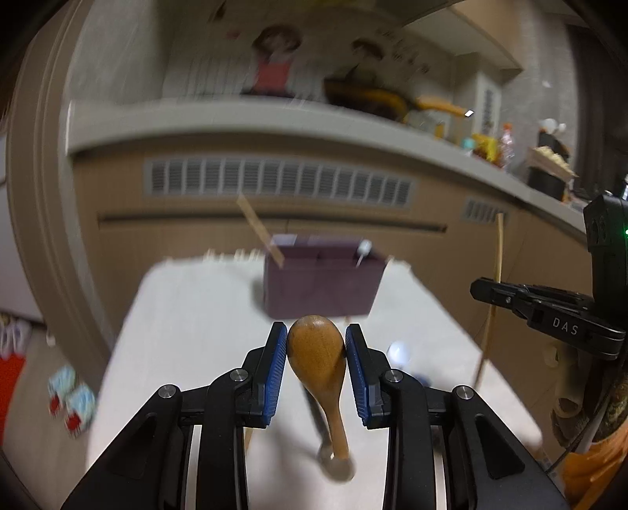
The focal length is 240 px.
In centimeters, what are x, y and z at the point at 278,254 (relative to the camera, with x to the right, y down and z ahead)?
(-5.9, -1.8, 38.1)

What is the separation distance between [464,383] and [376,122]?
486 millimetres

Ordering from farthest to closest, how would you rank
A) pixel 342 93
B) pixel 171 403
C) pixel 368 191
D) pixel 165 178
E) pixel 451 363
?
pixel 342 93 > pixel 368 191 > pixel 165 178 > pixel 451 363 > pixel 171 403

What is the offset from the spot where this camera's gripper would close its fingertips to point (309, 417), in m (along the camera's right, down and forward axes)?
(-0.006, 0.136, 0.102)

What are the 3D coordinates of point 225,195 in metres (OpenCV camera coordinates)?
(-0.174, -0.135, 0.430)

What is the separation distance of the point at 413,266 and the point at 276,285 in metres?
0.448

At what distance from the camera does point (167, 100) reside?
0.672 m

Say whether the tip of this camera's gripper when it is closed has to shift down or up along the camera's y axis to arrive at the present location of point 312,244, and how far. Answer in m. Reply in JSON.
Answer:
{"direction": "up", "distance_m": 0.069}

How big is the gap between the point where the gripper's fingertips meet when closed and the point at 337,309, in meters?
0.255

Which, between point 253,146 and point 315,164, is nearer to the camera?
point 253,146

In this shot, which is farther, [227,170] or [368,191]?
[368,191]

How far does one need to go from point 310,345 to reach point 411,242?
55.5 cm

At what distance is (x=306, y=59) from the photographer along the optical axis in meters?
0.734

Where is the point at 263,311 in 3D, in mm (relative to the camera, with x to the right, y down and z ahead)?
(-84, 75, 381)

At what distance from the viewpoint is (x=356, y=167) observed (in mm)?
466

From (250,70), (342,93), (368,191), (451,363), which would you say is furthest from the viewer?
(250,70)

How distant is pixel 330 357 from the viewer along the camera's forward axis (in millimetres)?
110

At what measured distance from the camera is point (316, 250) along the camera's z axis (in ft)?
1.325

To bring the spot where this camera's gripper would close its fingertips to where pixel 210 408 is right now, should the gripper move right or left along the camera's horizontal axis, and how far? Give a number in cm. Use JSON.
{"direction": "left", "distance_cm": 3.3}

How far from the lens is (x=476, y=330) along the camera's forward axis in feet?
2.921

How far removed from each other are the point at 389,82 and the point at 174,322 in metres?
1.210

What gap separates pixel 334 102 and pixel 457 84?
863 mm

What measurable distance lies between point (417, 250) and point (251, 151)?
1.577 ft

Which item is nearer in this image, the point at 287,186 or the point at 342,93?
the point at 287,186

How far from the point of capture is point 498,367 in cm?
74.7

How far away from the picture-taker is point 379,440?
0.210 m

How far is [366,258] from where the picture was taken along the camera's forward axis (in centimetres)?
41.5
